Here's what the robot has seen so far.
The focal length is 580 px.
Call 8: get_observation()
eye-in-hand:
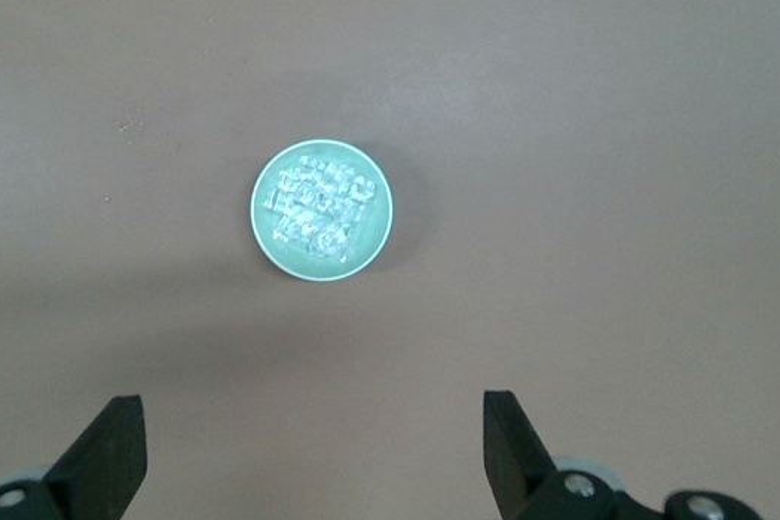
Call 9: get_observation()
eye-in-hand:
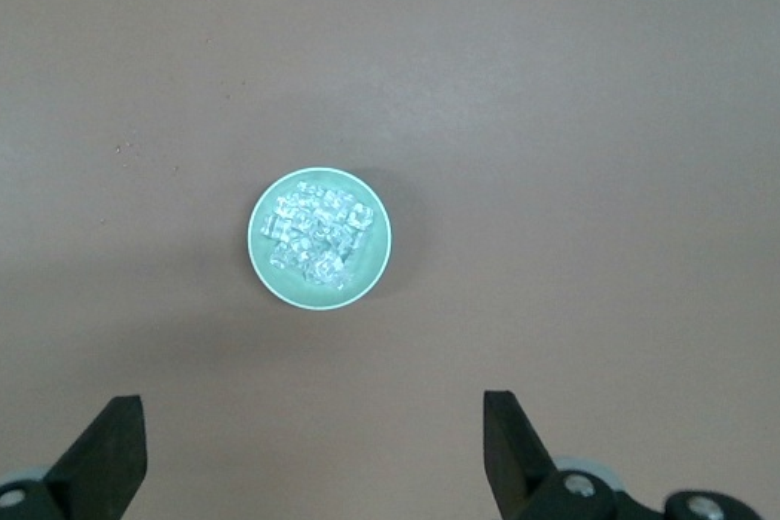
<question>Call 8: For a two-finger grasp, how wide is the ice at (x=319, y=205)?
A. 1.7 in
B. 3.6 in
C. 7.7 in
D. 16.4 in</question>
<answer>B. 3.6 in</answer>
